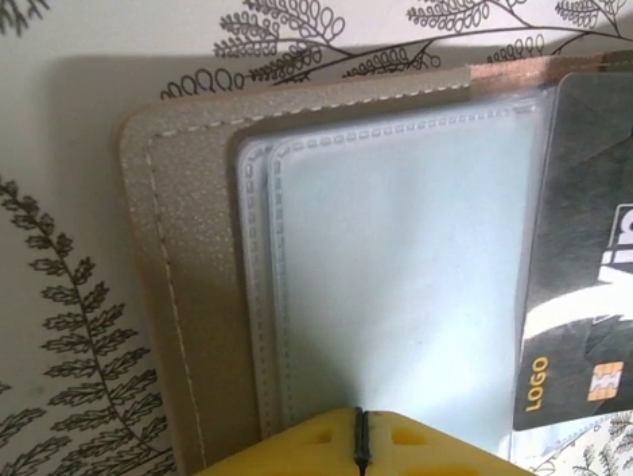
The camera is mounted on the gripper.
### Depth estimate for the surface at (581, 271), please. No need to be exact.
11 cm.

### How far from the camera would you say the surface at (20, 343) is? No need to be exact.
7 cm.

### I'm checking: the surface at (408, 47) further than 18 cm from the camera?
No.

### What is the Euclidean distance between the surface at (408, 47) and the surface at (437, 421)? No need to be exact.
7 cm.

